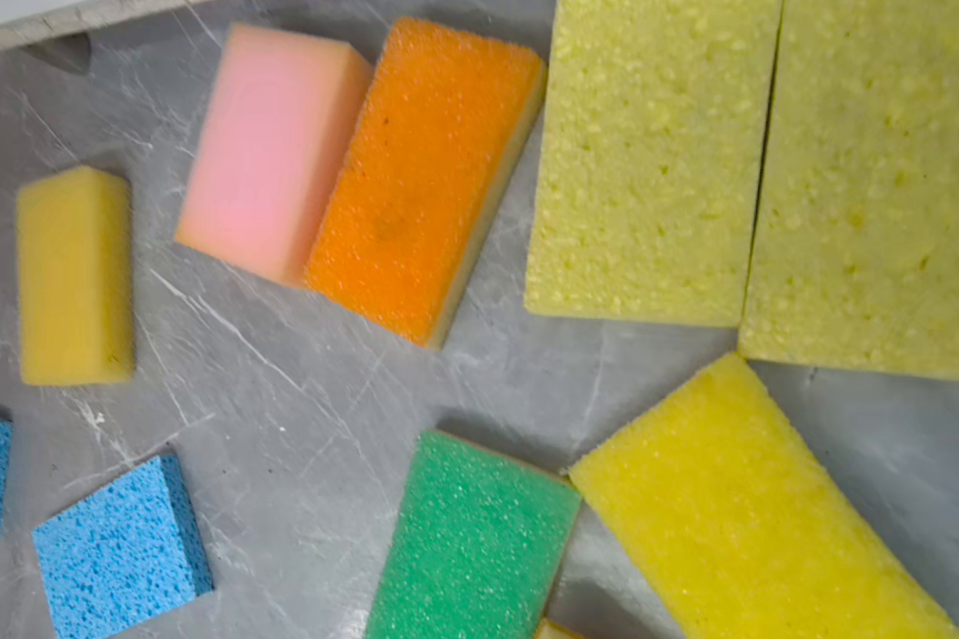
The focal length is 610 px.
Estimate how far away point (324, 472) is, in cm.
30.1
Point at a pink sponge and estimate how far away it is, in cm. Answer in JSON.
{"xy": [288, 88], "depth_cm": 27.1}
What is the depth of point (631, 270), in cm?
22.2
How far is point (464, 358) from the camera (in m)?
0.27
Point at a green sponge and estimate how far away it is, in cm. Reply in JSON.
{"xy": [483, 527], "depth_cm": 24.6}
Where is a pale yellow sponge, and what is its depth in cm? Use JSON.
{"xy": [937, 43], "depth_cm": 18.3}
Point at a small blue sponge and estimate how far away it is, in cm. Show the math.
Pixel: (119, 550)
Edges: (92, 495), (147, 619)
Span in pixels = √((147 - 92)² + (619 - 495)²) = 136 px
Real span ≈ 7.4 cm
Depth = focal length · real span / span in pixels = 610 · 7.4 / 136 = 33.2 cm
